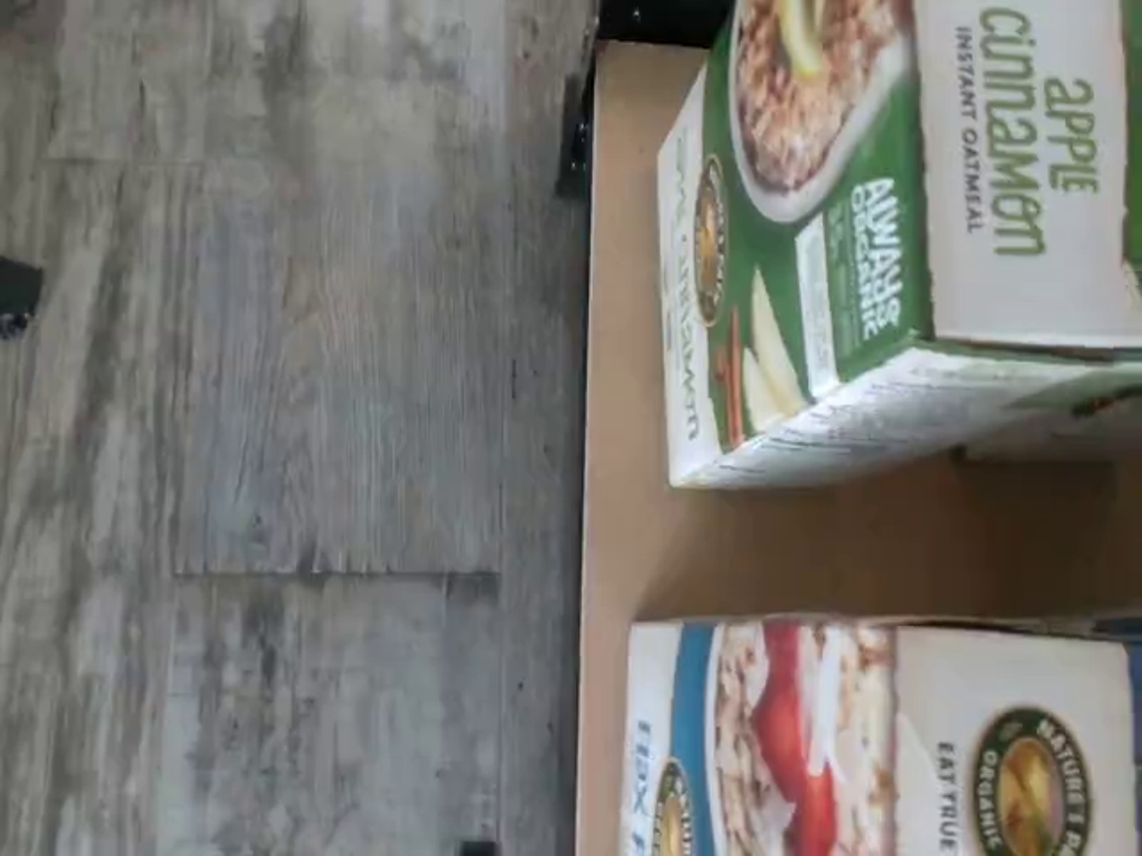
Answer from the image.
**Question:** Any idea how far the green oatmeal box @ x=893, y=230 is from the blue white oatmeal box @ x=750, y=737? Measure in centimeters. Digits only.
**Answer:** 11.4

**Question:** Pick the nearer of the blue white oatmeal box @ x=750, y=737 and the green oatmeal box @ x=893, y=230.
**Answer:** green oatmeal box

